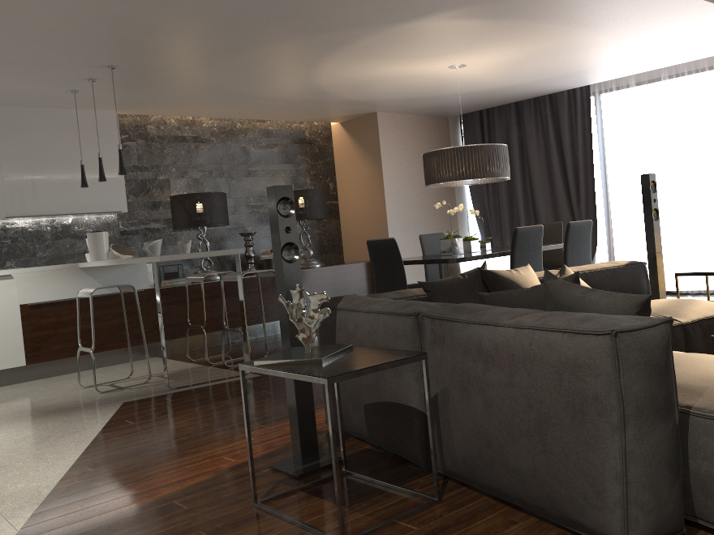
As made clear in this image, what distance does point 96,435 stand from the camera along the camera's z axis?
433 cm

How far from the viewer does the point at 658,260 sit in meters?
5.02

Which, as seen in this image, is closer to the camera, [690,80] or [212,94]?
[212,94]

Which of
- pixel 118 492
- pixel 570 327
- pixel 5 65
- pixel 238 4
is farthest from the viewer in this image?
pixel 5 65

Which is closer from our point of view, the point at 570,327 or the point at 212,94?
the point at 570,327

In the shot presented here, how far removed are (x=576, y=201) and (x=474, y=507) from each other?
6606 millimetres

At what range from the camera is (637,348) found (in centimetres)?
200

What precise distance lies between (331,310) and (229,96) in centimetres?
412

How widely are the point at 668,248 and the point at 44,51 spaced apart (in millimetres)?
6506

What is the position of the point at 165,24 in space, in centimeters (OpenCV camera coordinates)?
(-124, -158, 474)

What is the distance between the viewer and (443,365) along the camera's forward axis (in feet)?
8.97

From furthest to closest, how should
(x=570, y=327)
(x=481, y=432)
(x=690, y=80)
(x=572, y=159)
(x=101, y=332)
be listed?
(x=572, y=159)
(x=690, y=80)
(x=101, y=332)
(x=481, y=432)
(x=570, y=327)

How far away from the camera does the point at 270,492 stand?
3.00m

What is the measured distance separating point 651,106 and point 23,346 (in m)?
6.90

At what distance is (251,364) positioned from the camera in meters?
2.79

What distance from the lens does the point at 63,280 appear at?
22.2 feet

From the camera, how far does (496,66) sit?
6.67 m

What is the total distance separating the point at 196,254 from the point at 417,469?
9.74 ft

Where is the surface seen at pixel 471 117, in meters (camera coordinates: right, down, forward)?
(1.57, -2.05, 9.63)

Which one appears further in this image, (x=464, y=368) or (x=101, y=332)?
(x=101, y=332)

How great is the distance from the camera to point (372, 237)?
9.00 metres

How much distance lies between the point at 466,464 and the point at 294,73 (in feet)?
14.9

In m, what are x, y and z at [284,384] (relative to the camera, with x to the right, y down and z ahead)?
(-0.51, 0.84, 5.21)
